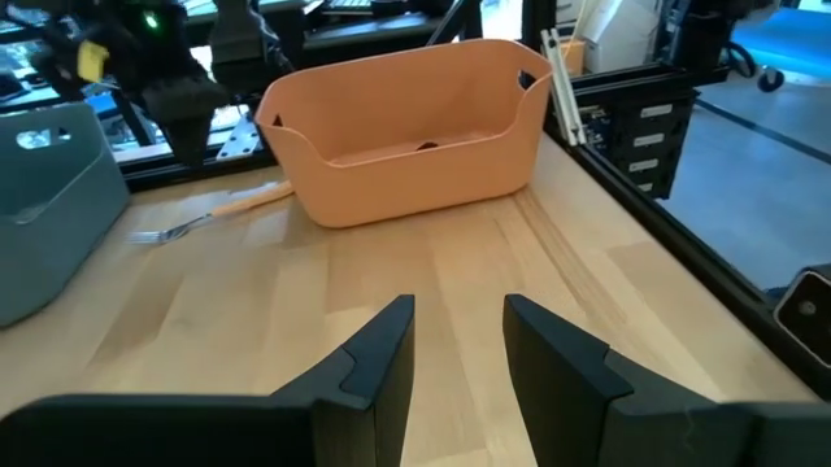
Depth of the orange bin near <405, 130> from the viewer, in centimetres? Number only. 53.5
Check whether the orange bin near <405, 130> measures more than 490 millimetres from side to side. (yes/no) No.
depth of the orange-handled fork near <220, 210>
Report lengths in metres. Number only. 0.481
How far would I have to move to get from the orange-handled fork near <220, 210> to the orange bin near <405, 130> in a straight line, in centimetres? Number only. 24.2
